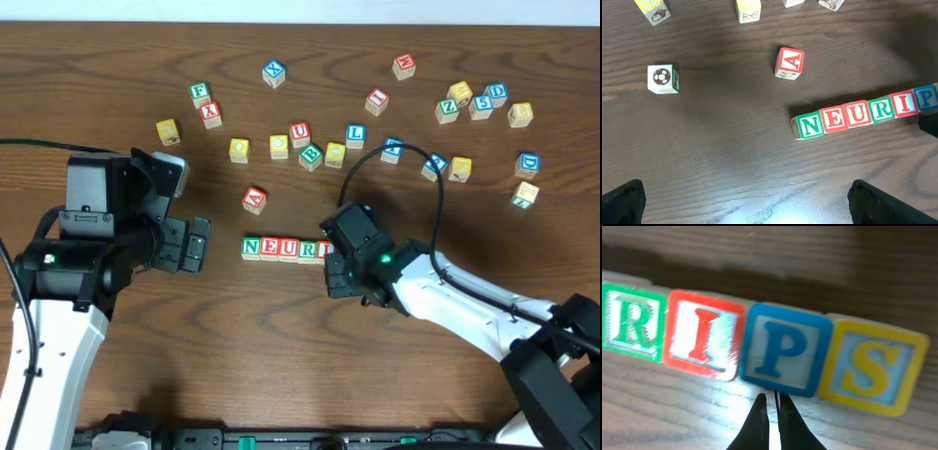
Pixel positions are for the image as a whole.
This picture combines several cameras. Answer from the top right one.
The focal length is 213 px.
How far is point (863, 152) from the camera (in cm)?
28.0
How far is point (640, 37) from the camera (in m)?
0.292
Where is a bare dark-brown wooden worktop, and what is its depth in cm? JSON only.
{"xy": [697, 162], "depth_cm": 27.5}
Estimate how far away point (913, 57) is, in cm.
29.5
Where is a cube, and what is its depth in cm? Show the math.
Position in the image: (789, 63)
Endpoints: (787, 79), (792, 48)
Span in pixels = √((792 - 787)² + (79 - 48)²) = 31 px
True span ≈ 3.9 cm
Depth = focal length · true span / span in pixels = 213 · 3.9 / 31 = 26.8 cm
